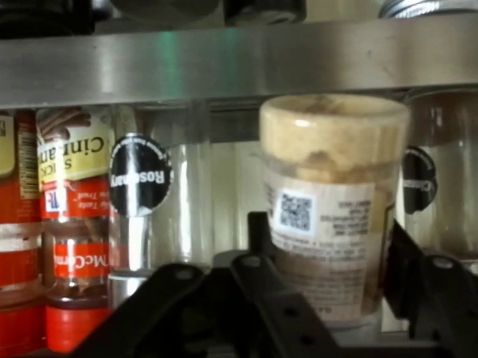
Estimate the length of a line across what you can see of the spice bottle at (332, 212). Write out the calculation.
Physical size: about 3.7 cm
Edge pixels: (268, 205), (391, 220)
Size in pixels = sqrt((391 - 268)^2 + (220 - 205)^2) = 124 px
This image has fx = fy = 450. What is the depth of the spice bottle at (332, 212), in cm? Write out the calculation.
Distance from the camera = focal length * physical size / size in pixels = 450 * 3.7 / 124 = 13.4 cm
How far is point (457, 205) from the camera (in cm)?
19.3
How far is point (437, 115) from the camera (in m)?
0.196
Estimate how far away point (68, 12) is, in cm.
17.5
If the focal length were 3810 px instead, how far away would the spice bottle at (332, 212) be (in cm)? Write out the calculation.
Distance from the camera = focal length * physical size / size in pixels = 3810 * 3.7 / 124 = 113.7 cm
